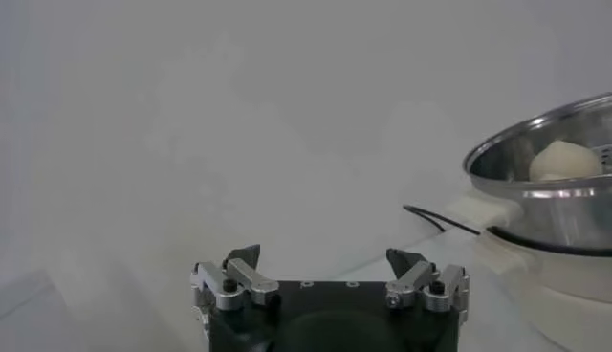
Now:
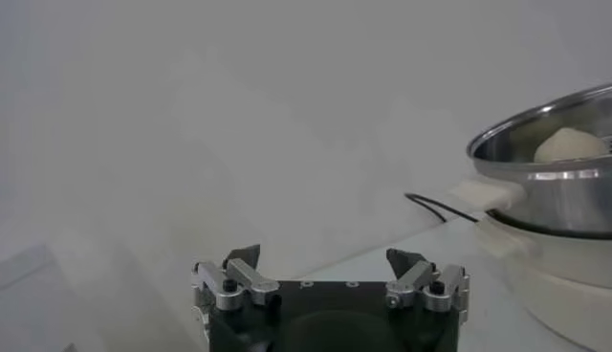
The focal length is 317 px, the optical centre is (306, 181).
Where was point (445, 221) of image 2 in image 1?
[444, 231]
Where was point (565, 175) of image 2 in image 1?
[561, 193]
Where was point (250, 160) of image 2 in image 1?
[247, 176]
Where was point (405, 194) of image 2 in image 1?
[403, 206]
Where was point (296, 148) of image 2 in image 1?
[293, 164]
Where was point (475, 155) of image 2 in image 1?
[471, 171]
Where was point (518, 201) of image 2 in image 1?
[516, 218]
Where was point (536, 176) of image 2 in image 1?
[533, 194]
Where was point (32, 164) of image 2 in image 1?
[27, 188]
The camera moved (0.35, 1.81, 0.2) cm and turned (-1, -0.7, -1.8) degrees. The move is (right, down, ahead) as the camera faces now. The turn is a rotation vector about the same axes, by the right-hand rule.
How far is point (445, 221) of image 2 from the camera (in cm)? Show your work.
Same point in image 1: (444, 231)
Lens distortion: small
Corrected for the turn = (444, 231) rotated by (1, 0.7, 1.8) degrees = (447, 230)
Disparity in y = 230 - 221 = 9 px, too small to triangulate
Depth ~ 69.6 cm
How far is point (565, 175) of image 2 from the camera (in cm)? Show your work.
Same point in image 1: (561, 193)
Lens distortion: small
Corrected for the turn = (561, 193) rotated by (1, 0.7, 1.8) degrees = (567, 196)
Disparity in y = 196 - 175 = 21 px
Pixels from centre = 196 - 181 = 15 px
Depth = (focal length * move down - pixels from centre * move ahead) / disparity = (317 * 1.81 - 15 * 0.2) / 21 = (573.77 - 3) / 21 = 570.77 / 21 = 27.2 cm
